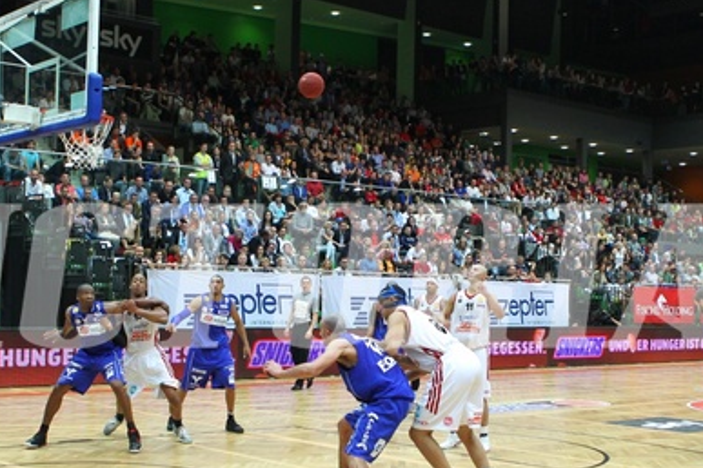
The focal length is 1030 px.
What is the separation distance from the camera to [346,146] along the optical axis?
104ft

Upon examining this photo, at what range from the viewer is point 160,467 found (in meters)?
10.5

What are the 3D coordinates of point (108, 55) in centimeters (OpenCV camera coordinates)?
(-695, -509, 2941)

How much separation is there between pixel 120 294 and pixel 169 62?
15.7m

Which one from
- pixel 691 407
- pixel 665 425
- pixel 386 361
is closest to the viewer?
pixel 386 361

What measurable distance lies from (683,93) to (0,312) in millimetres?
36274

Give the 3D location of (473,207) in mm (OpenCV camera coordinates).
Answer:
(3273, -700, 27736)

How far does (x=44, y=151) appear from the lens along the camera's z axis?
18.8 meters

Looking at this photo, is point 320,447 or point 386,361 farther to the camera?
point 320,447

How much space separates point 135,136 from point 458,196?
9.18 m

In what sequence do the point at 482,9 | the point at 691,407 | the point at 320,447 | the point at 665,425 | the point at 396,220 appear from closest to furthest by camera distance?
the point at 320,447 → the point at 665,425 → the point at 691,407 → the point at 396,220 → the point at 482,9

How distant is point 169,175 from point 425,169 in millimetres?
13892

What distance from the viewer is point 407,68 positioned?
140 ft

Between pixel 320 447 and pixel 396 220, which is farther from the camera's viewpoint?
pixel 396 220

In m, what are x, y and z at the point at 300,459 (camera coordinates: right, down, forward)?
(-0.57, 2.52, 11.30)

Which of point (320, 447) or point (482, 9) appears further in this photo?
point (482, 9)

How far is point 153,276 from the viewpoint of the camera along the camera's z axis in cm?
1976

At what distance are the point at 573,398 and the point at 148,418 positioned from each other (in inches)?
337

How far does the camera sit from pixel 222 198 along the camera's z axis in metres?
22.1

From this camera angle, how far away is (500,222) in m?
28.2

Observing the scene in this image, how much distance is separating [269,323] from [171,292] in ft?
8.31

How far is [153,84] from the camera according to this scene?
29371 mm

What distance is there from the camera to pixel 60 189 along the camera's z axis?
62.7ft
